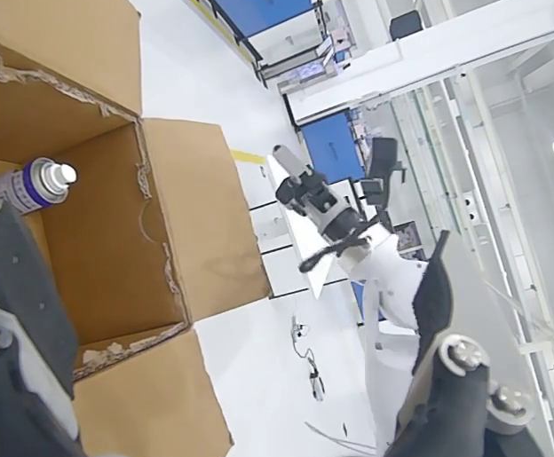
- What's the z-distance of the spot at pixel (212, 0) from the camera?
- approximately 12.7 feet
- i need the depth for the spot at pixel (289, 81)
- approximately 20.0 feet
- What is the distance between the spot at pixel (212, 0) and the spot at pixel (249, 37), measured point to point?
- approximately 3.3 feet
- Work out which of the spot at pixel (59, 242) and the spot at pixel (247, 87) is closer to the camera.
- the spot at pixel (59, 242)
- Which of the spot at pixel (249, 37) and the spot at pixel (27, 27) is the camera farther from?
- the spot at pixel (249, 37)
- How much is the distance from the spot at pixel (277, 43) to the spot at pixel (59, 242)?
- approximately 17.2 feet
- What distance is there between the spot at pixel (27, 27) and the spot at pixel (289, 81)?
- approximately 20.2 feet
